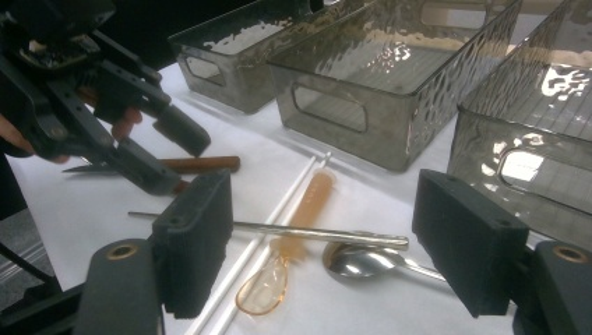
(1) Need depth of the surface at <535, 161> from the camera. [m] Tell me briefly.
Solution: Seen from the camera, the surface at <535, 161> lies at a depth of 0.185 m.
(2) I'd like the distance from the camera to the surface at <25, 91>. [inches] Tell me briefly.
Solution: The surface at <25, 91> appears at a camera distance of 6.2 in.
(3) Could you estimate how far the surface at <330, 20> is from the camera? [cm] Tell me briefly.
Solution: Along the camera's viewing axis, the surface at <330, 20> is 41.2 cm out.
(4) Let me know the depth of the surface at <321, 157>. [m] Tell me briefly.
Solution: The estimated depth of the surface at <321, 157> from the camera is 0.296 m.
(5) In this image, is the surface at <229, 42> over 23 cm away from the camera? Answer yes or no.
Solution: yes
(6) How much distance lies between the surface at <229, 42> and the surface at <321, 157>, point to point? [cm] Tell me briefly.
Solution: The surface at <229, 42> and the surface at <321, 157> sit about 29.5 cm from each other.
